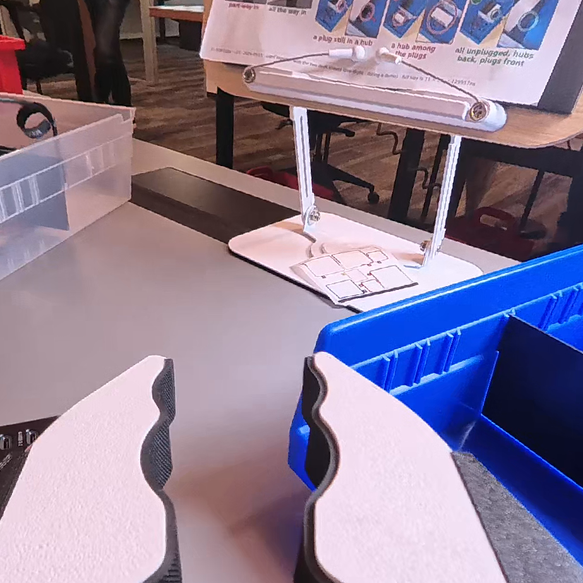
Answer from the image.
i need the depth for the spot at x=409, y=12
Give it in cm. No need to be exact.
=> 42
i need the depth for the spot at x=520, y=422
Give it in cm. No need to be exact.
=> 32
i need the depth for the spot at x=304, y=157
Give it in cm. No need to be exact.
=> 55
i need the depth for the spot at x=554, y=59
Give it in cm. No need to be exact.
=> 38
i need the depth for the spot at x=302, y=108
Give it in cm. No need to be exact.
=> 51
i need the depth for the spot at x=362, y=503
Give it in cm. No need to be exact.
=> 8
